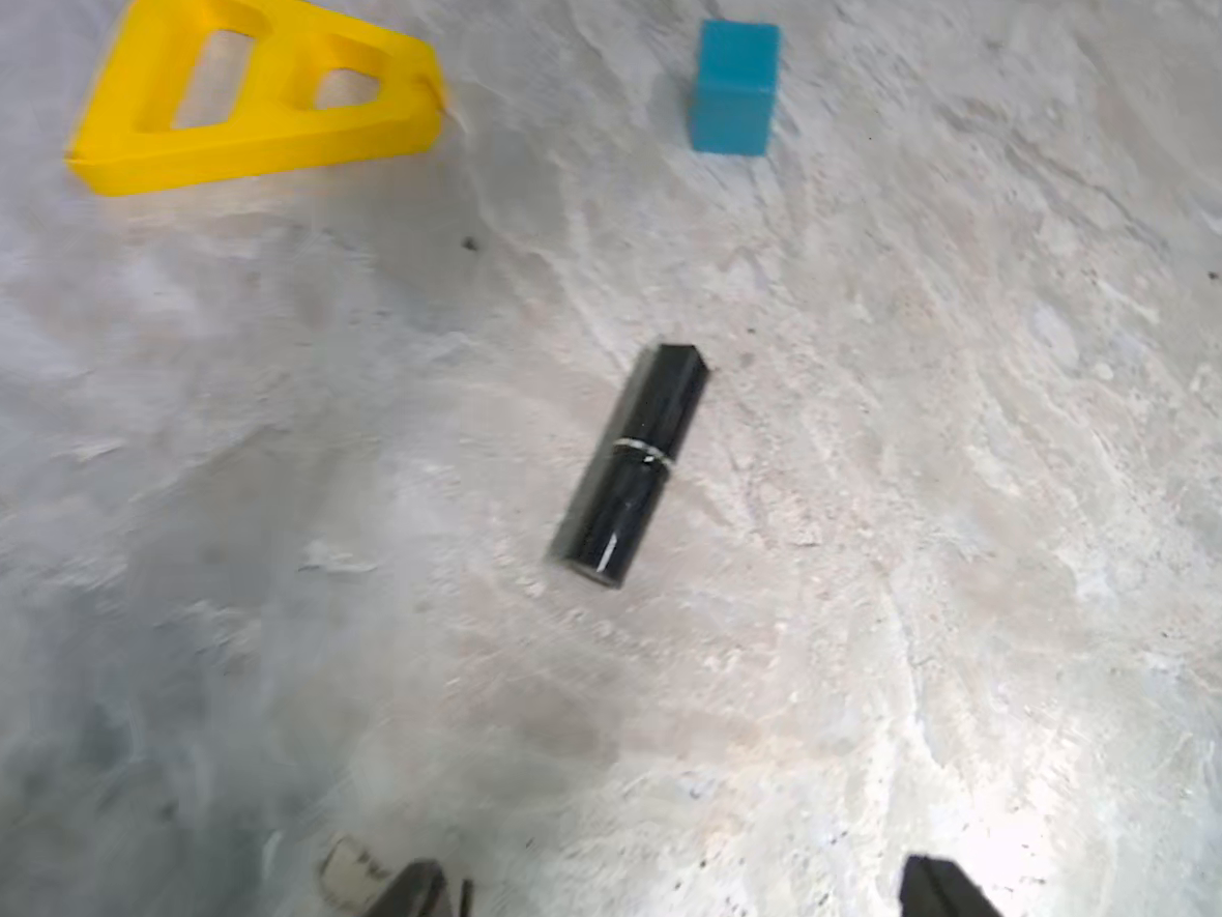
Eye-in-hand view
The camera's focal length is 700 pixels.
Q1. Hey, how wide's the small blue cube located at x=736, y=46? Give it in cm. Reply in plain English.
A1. It's about 2.8 cm across.

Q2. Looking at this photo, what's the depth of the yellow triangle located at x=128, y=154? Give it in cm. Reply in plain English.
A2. 25.4 cm or so.

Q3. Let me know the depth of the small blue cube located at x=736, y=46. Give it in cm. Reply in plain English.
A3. It's about 25.3 cm away.

